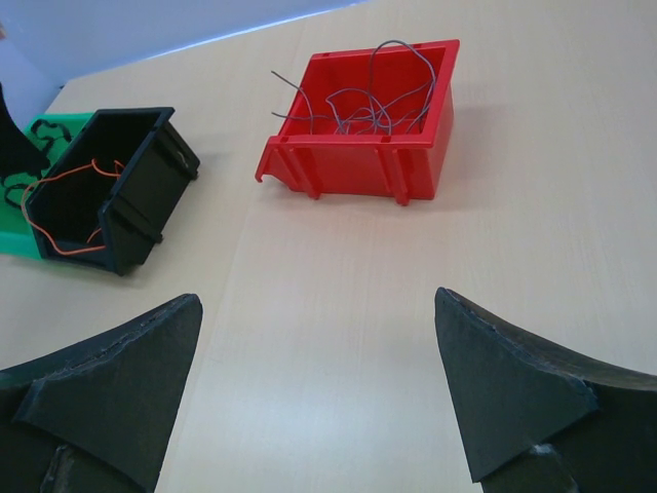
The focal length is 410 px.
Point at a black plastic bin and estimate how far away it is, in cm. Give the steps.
Position in the image: (130, 205)
Endpoints: (62, 260), (169, 123)
Size in pixels = √((169 − 62)² + (260 − 123)²) = 174 px
True size ≈ 17.9 cm
Distance from the camera = focal length × true size / size in pixels = 410 × 17.9 / 174 = 42.2 cm
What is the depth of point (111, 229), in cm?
37.7
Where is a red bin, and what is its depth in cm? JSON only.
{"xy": [397, 164], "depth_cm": 31.1}
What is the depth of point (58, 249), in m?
0.395
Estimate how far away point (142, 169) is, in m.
0.404
